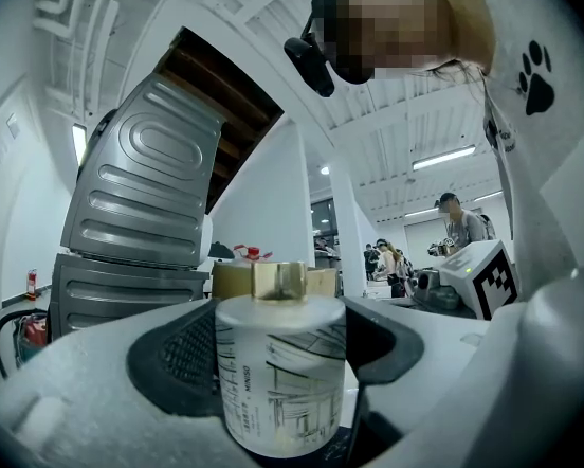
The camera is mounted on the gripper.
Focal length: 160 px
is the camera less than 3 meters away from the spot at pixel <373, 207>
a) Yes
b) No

b

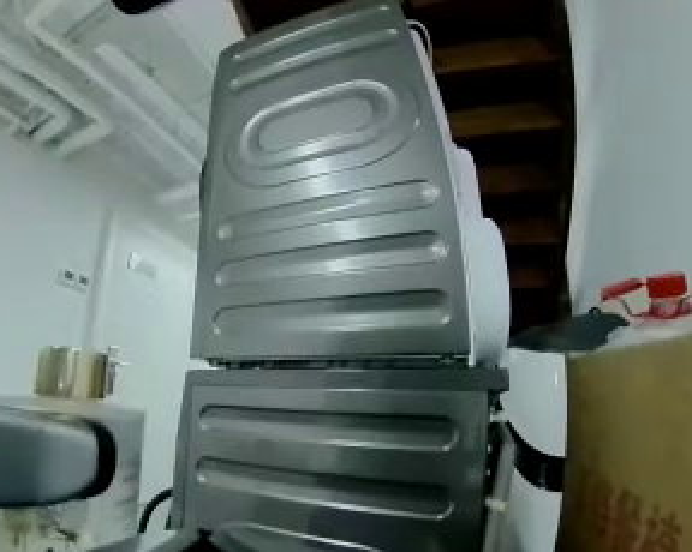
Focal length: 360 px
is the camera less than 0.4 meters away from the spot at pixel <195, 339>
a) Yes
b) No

b

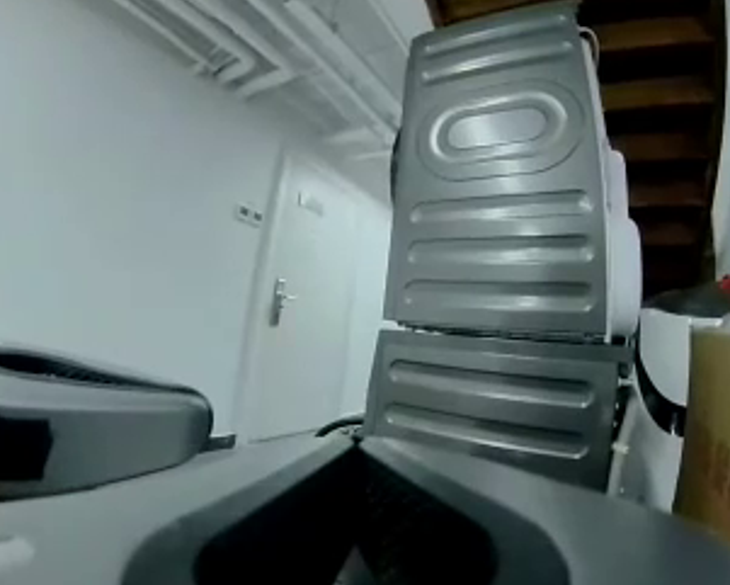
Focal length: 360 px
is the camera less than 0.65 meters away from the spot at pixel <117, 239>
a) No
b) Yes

a

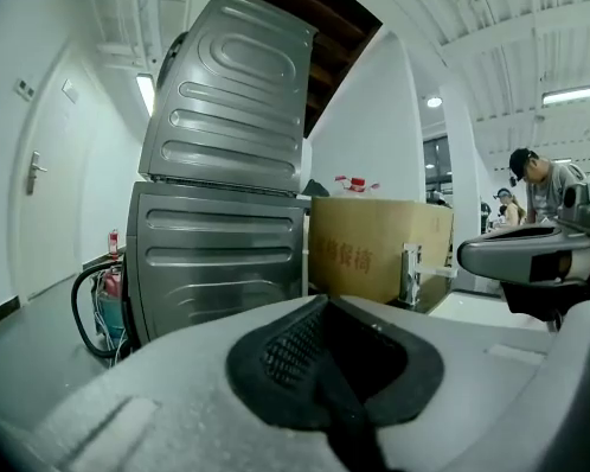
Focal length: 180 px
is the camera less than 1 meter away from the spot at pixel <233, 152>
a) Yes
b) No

a

